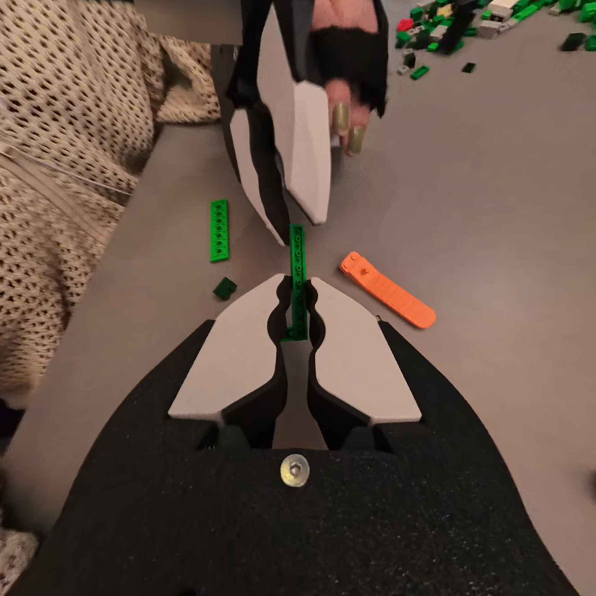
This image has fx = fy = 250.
lens-to-spot at pixel x=375, y=386 distance: 0.071 metres
nearer of the spot at pixel x=276, y=199 and the spot at pixel x=60, y=256: The spot at pixel x=276, y=199
the spot at pixel x=409, y=182 farther than the spot at pixel x=355, y=558 by: 0.165 metres
dist the spot at pixel x=355, y=558 to the spot at pixel x=85, y=237: 0.333 metres
